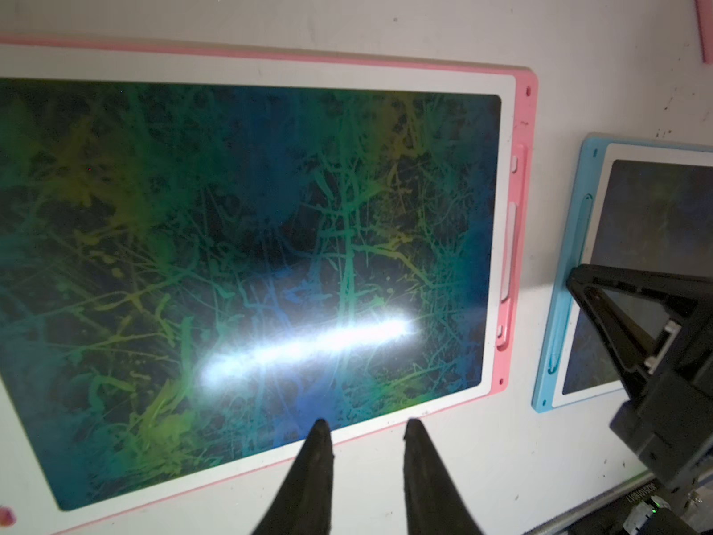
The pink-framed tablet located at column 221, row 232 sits thirteen centimetres from the camera.
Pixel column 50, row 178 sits eleven centimetres from the camera.
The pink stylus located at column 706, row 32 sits nineteen centimetres from the camera.
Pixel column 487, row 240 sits eighteen centimetres from the camera.
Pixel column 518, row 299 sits twenty centimetres from the camera.
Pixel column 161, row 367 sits fourteen centimetres from the camera.
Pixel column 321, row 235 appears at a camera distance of fifteen centimetres.
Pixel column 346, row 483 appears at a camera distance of nineteen centimetres.
